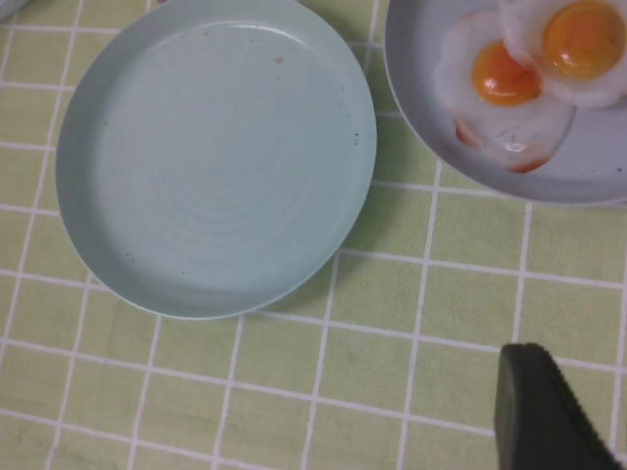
For the surface at (517, 126) versus the surface at (96, 68), the deeper object is the surface at (96, 68).
The surface at (518, 147) has a depth from the camera of 11.6 in.
Seen from the camera, the surface at (552, 247) lies at a depth of 11.4 in.
The surface at (375, 136) appears at a camera distance of 11.9 in.
The direct distance between the surface at (84, 44) and the surface at (518, 147) works out to 10.8 in.
Of the two, the surface at (84, 44) and the surface at (484, 400), the one nearest the camera is the surface at (484, 400).
